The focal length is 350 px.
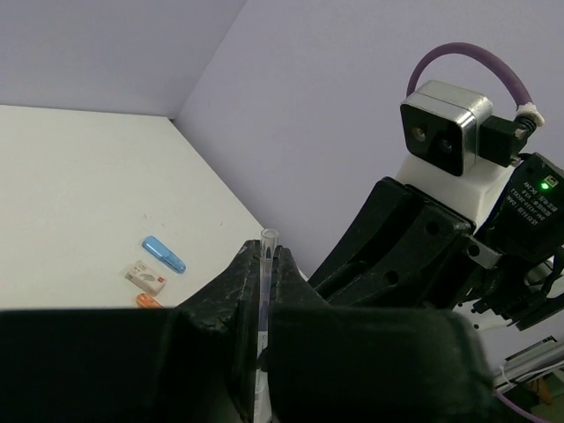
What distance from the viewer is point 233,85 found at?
87.6cm

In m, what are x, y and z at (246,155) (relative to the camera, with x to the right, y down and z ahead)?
(-0.093, -0.154, 0.900)

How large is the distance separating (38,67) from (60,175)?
8.33 inches

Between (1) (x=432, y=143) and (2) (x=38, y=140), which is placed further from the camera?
(2) (x=38, y=140)

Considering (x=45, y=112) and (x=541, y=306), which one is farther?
(x=45, y=112)

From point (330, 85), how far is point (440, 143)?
63.6 centimetres

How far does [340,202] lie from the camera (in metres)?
0.810

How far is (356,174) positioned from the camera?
2.557 ft

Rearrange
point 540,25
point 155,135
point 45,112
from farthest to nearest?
point 155,135 > point 45,112 > point 540,25

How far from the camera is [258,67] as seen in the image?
2.740 feet

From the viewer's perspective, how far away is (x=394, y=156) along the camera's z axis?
735 mm

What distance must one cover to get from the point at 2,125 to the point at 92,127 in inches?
6.41

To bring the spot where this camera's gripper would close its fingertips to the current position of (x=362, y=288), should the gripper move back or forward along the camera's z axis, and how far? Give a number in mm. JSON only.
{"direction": "forward", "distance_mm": 31}

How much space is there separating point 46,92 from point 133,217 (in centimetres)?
30.8

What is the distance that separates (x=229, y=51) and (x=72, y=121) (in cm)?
40.3

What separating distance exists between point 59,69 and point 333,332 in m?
0.792

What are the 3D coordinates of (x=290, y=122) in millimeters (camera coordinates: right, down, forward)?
(20, -219, 826)

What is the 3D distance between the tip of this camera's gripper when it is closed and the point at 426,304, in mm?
103

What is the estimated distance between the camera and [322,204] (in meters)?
0.831

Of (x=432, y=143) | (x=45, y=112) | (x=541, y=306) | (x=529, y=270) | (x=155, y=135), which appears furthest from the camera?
(x=155, y=135)

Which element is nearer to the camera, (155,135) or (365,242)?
(365,242)

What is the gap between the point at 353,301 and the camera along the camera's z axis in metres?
0.177

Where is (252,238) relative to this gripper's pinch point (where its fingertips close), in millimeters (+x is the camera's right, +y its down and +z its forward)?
(-62, 38, 651)

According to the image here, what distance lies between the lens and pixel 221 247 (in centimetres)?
71.2

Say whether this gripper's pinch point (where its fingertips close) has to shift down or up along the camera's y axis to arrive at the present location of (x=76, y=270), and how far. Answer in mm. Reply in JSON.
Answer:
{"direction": "down", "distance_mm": 61}

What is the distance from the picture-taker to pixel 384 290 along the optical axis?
0.179 meters

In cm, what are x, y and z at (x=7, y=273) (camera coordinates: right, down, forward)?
(-33.7, 7.2, 42.0)
